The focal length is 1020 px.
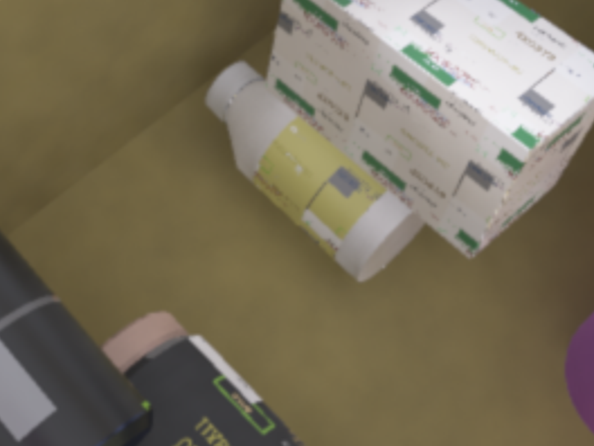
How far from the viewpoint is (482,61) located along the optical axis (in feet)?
1.391

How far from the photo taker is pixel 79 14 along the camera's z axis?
42.4cm

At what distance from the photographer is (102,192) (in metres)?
0.529

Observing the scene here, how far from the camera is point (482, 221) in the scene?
442 millimetres
